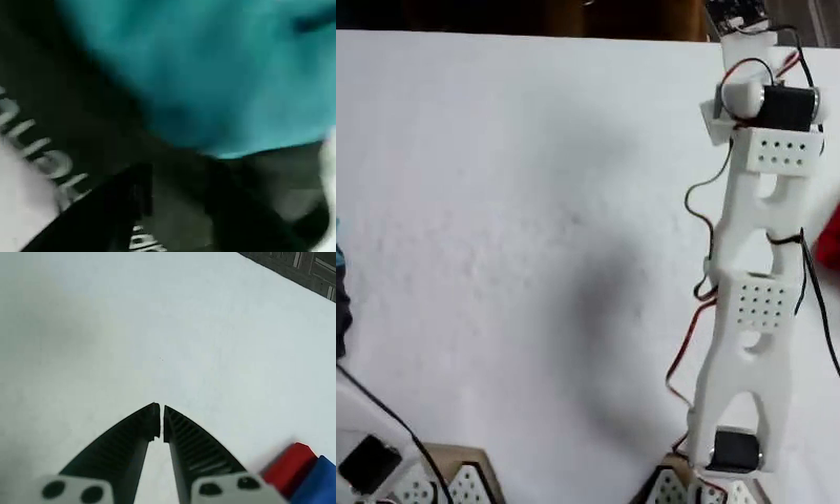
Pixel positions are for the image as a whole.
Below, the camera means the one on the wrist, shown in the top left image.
In terms of depth, which comes first from the camera: the black shirt at (73, 116) or point (110, 226)? Use a full sentence.
Answer:
Comparing the black shirt at (73, 116) and point (110, 226), the smaller distance from the camera belongs to point (110, 226).
Find the depth of point (82, 101). Answer in mm. Tell me briefly.
Answer:
The scene depth at point (82, 101) is 165 millimeters.
the depth at point (71, 179) (mm)? Tell me briefly.
Answer:
Point (71, 179) sits 182 millimeters from the camera.
Tell me which of point (79, 56) and point (250, 205) sits nearer to the lens. Use a full sentence.
Answer:
Looking at point (79, 56) and point (250, 205), what sits nearer the lens is point (250, 205).
Tell me if point (48, 158) is nearer to the camera than 400 millimeters.
Answer:
yep
